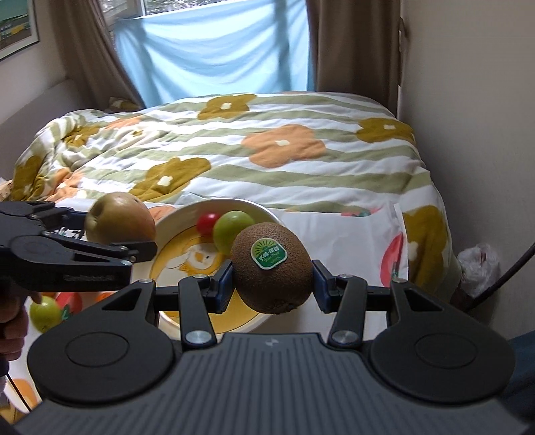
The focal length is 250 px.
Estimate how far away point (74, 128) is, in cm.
105.6
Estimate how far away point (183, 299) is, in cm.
7.8
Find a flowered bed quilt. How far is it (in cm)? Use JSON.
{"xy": [301, 151], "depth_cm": 78.9}
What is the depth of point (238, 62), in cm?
134.8
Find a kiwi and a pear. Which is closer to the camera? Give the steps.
Kiwi: pixel (277, 289), depth ≈ 11.6 cm
Pear: pixel (117, 218), depth ≈ 18.2 cm
Depths: 11.6 < 18.2
Closer: kiwi
